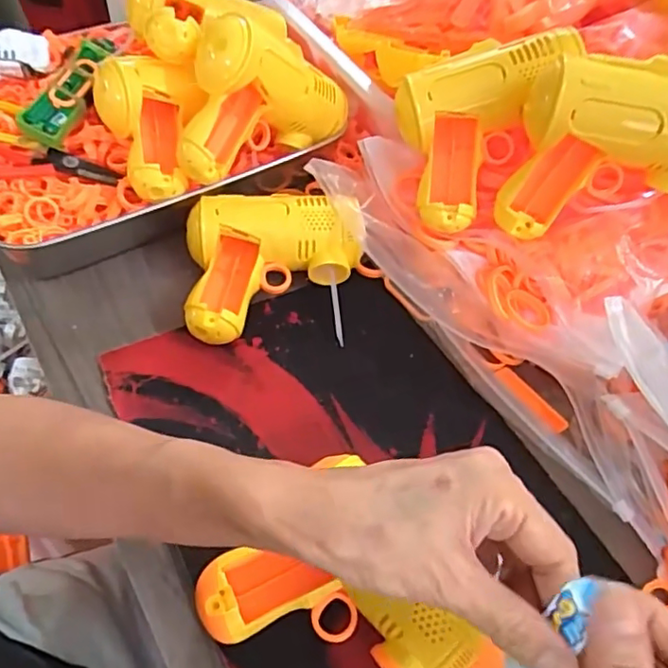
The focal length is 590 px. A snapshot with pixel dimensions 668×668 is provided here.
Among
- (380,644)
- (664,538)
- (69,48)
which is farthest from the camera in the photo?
(69,48)

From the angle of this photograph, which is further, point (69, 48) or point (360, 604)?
point (69, 48)

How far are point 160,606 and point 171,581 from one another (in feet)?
0.05

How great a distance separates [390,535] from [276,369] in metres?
0.23

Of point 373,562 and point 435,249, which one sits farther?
point 435,249

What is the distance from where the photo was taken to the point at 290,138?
48.7 centimetres

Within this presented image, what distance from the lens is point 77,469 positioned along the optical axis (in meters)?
0.26

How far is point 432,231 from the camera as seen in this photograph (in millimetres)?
438

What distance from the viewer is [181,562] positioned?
344 millimetres

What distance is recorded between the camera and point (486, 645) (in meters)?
0.28

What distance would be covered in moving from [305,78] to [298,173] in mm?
89

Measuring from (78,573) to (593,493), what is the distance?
0.39m

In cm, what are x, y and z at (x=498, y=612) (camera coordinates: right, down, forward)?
(6.1, 10.3, 21.8)

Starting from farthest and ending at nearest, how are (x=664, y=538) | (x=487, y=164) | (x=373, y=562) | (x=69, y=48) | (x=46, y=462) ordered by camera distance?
1. (x=69, y=48)
2. (x=487, y=164)
3. (x=664, y=538)
4. (x=46, y=462)
5. (x=373, y=562)

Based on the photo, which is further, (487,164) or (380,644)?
(487,164)

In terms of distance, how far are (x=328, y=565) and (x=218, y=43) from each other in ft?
1.15

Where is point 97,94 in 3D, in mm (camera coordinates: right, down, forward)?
(-180, -183, 448)

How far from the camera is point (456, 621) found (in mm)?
289

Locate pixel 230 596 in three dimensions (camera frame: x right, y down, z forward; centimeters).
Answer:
(-5.5, 14.1, 31.5)

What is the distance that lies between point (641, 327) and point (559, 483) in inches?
4.59

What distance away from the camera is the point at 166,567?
0.34 m

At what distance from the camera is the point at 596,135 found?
0.36 m

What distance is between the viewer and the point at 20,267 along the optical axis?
1.427ft
